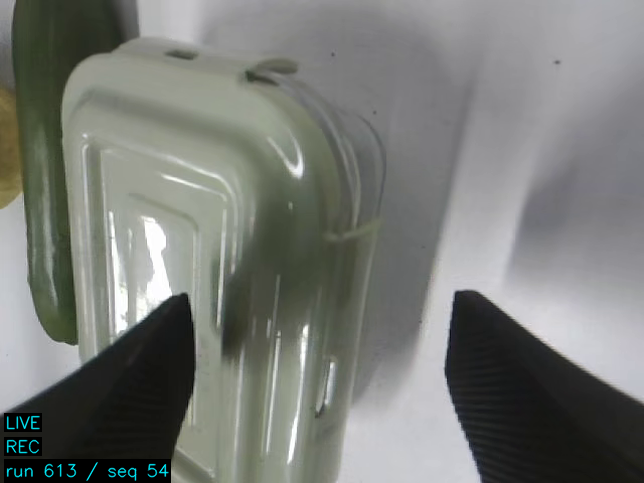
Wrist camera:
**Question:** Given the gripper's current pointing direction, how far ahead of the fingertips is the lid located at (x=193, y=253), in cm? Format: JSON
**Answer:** {"estimate_cm": 1.6}

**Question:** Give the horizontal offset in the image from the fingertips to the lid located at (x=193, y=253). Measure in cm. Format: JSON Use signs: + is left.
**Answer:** {"left_cm": 3.3}

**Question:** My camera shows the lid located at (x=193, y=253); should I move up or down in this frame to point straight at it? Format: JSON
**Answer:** {"estimate": "up"}

